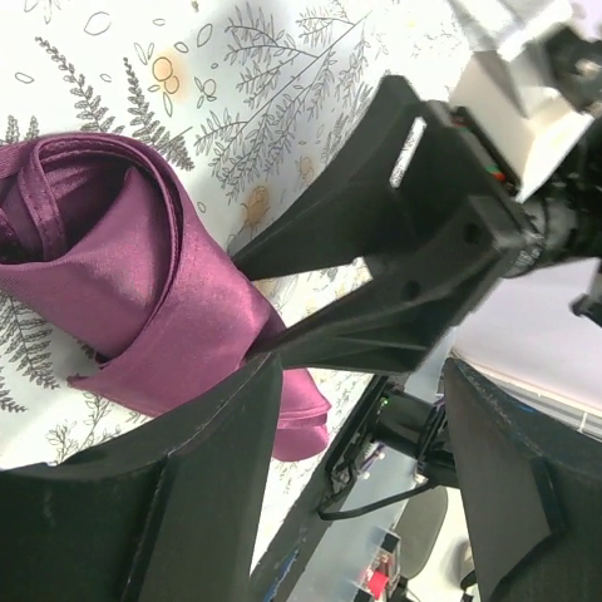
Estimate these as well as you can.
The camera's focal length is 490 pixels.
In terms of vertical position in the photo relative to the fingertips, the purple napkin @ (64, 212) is further up.
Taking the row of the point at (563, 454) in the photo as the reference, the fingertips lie above it.
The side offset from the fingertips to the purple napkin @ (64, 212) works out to 3.5 inches left.
